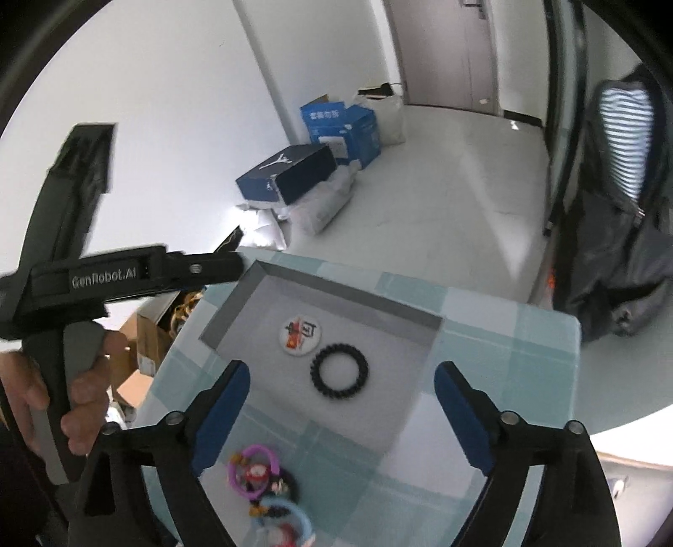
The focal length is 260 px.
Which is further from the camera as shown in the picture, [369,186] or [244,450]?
[369,186]

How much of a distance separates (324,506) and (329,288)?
185 millimetres

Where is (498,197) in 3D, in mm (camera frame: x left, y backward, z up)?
(-656, -908, 398)

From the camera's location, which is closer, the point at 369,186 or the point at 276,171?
the point at 276,171

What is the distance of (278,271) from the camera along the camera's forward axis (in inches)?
9.36

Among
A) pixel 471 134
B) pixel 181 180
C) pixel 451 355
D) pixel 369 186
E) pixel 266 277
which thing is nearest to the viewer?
pixel 451 355

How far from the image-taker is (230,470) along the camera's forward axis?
0.568 ft

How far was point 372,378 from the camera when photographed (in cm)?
21.0

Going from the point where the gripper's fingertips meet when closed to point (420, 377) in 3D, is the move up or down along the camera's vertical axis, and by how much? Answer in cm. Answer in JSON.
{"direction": "down", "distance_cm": 3.4}

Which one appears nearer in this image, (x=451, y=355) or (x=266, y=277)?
(x=451, y=355)

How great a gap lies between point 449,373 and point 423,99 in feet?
8.081

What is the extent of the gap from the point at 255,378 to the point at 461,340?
19.8 centimetres

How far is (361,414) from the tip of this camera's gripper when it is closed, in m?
0.092

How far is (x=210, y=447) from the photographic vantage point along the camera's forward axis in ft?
0.206

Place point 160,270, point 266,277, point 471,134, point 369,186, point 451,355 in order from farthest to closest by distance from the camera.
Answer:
point 471,134
point 369,186
point 266,277
point 451,355
point 160,270

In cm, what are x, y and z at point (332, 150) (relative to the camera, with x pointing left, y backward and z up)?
(5.4, -119.5, 72.5)

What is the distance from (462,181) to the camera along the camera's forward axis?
3.324 feet

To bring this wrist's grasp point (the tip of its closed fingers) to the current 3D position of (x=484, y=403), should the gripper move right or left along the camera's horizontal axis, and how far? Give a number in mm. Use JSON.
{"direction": "right", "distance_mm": 46}

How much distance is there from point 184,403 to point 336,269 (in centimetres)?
23.7

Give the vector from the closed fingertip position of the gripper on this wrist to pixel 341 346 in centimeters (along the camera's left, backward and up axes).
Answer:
(0.3, -9.9, -1.3)

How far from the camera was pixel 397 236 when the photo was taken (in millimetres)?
898

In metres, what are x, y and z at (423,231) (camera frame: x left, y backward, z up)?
(-0.287, -0.886, 0.216)

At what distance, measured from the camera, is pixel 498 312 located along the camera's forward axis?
21.4cm

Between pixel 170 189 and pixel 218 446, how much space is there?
0.989 metres

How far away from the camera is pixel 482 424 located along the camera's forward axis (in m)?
0.063

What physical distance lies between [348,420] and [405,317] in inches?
3.79

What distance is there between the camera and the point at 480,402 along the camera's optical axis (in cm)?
7.3
